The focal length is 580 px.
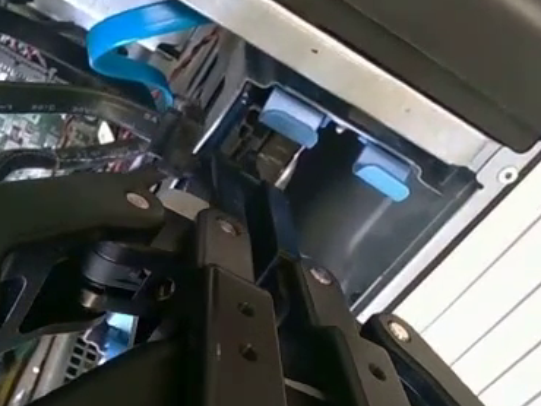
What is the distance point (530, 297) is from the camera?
388mm

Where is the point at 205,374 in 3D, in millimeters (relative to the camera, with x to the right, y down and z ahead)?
(-9, 23, 78)

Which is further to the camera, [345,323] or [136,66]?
[136,66]

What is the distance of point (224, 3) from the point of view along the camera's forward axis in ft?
0.432

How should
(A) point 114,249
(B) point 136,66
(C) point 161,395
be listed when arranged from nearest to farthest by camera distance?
(C) point 161,395
(A) point 114,249
(B) point 136,66

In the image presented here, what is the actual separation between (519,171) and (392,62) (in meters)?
0.047

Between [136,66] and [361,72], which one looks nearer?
[361,72]

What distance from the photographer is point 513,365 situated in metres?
0.420

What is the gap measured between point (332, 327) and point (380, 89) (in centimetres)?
6.3

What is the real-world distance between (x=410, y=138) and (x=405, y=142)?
14 mm

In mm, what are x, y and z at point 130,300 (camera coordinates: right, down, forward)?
(-28, 19, 113)

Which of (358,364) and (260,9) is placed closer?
(358,364)

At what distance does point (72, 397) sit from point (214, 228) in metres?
0.058

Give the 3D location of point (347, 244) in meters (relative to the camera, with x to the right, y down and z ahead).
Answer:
(0.028, 0.016, 0.220)

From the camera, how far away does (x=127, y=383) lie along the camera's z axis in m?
0.078

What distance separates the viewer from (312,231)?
230 mm

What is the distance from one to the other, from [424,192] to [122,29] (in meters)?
0.098

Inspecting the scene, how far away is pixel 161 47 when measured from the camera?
210 mm

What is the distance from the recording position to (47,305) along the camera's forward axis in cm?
10.6

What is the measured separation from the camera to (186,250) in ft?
0.383

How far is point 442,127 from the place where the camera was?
15.0cm

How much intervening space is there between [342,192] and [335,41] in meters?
0.096

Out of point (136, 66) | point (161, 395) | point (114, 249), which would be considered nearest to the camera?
point (161, 395)
